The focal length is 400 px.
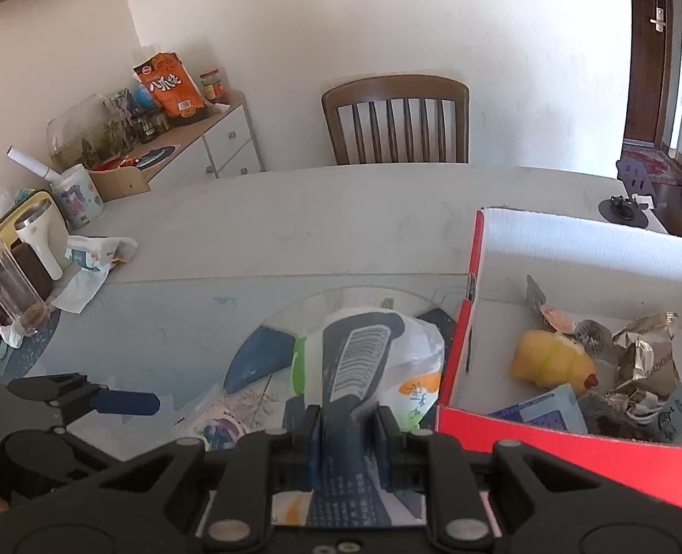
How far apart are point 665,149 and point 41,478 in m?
3.513

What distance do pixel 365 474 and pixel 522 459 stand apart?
0.043m

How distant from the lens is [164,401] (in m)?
0.376

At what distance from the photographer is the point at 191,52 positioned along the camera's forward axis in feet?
3.915

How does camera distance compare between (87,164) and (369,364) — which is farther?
(87,164)

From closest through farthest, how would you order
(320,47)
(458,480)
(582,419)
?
(458,480) < (582,419) < (320,47)

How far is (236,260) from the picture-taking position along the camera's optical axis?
0.547 metres

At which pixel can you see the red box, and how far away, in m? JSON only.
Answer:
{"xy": [603, 454], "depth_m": 0.172}

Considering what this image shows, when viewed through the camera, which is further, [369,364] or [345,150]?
[345,150]

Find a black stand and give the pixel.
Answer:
[627, 205]

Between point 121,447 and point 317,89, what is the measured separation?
1.210m

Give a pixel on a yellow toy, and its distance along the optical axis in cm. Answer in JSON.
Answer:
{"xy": [549, 362], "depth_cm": 28.3}

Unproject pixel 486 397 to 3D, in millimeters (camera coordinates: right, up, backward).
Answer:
(124, -100, -316)

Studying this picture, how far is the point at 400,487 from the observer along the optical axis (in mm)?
86

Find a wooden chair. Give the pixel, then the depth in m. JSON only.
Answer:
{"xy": [394, 118], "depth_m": 1.243}

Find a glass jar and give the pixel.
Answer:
(7, 281)

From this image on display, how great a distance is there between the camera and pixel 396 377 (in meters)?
0.125

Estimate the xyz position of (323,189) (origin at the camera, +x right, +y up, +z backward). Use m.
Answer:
(-0.029, 0.146, -0.659)

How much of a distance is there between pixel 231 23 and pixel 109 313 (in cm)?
108.0

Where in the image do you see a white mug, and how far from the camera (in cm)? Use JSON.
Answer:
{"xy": [42, 238], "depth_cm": 57.8}

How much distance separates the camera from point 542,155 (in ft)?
3.966

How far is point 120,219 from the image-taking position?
763 mm

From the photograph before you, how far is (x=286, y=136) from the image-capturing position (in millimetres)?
1376
